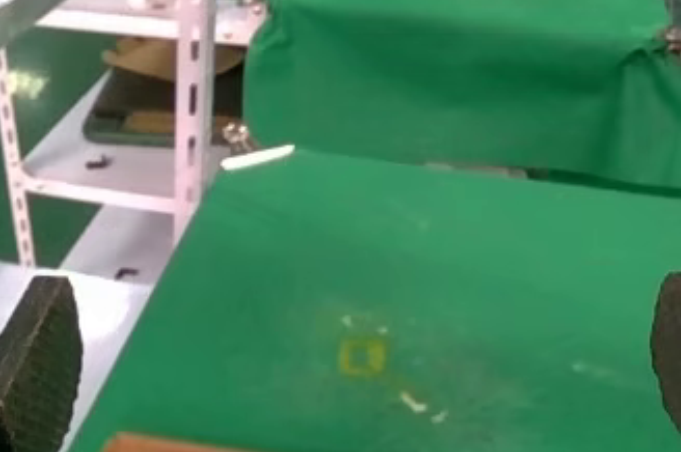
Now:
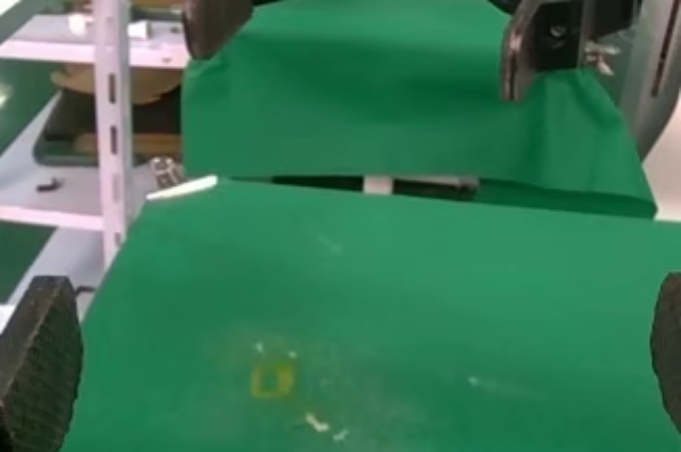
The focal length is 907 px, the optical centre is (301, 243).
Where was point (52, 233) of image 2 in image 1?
[98, 211]
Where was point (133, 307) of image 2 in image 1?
[210, 275]
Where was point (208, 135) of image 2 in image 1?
[272, 111]
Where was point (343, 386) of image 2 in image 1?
[439, 365]
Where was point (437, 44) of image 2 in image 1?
[512, 26]
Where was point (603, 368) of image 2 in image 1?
out of view
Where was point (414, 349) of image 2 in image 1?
[512, 330]
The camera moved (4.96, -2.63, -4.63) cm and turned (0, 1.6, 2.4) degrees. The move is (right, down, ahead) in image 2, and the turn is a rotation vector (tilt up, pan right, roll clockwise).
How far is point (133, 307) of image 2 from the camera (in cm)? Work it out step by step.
Match in image 1: (210, 275)
Lens distortion: small
Without the rotation = (210, 275) rotated by (0, -1.6, -2.4) degrees = (186, 279)
Shift in x = 186 - 133 = 53 px
Pixels from centre = 186 - 301 = -115 px
Depth = (focal length × move right - pixels from centre × move ahead) / shift = (907 × 4.96 - (-115) × (-4.63)) / 53 = (4498.72 - 532.45) / 53 = 3966.27 / 53 = 74.8 cm
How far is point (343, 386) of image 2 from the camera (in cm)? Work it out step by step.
Match in image 1: (439, 365)
Lens distortion: small
Without the rotation = (439, 365) rotated by (0, -1.6, -2.4) degrees = (418, 359)
Shift in x = 418 - 343 = 75 px
Pixels from centre = 418 - 301 = 117 px
Depth = (focal length × move right - pixels from centre × move ahead) / shift = (907 × 4.96 - 117 × (-4.63)) / 75 = (4498.72 - (-541.71)) / 75 = 5040.43 / 75 = 67.2 cm
